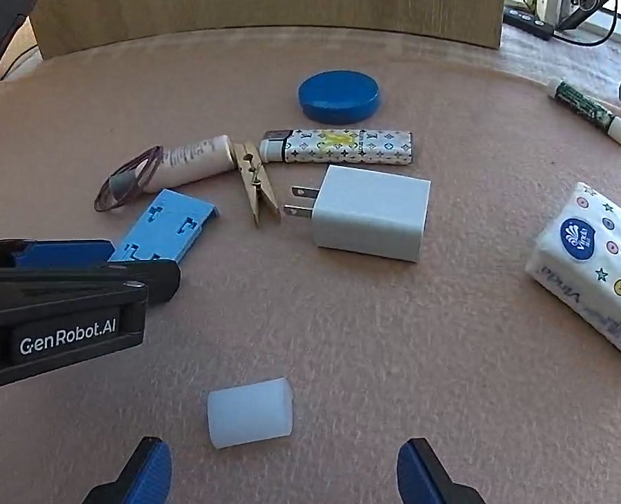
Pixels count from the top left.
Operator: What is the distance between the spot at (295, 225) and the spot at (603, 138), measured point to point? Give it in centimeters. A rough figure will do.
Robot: 22 cm
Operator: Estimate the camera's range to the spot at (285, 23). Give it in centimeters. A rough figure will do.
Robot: 36 cm
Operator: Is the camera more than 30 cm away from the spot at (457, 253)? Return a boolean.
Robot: false
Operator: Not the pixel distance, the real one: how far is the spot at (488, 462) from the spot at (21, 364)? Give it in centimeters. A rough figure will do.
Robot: 15 cm
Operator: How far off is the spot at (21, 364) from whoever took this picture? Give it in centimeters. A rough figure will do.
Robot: 8 cm
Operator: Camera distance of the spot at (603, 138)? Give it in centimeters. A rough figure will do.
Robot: 23 cm
